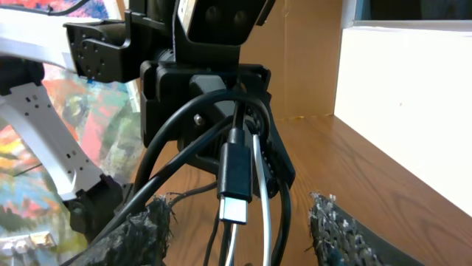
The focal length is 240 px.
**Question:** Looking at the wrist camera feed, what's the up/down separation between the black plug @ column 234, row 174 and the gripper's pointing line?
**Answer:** 1.0 cm up

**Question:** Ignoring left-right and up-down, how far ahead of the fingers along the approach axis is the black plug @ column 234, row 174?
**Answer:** 1.8 cm

